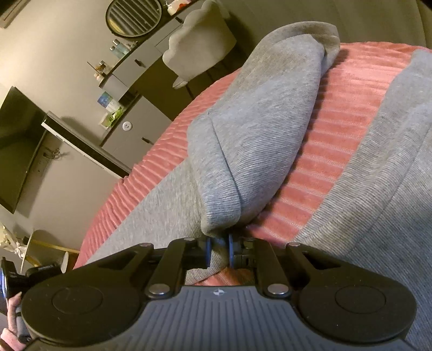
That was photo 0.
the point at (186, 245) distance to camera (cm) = 9.1
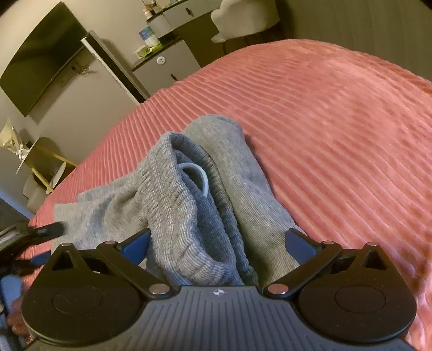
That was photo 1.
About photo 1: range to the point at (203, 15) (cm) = 94.0
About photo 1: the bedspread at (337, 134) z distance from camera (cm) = 19.2
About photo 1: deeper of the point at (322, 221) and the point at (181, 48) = point at (181, 48)
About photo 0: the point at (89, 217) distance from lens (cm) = 149.4
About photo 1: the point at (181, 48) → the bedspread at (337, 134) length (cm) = 126.0
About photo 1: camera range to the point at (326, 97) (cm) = 22.7
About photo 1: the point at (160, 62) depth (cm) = 109.5
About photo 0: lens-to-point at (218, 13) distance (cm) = 73.8
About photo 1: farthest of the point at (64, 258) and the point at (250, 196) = point at (250, 196)
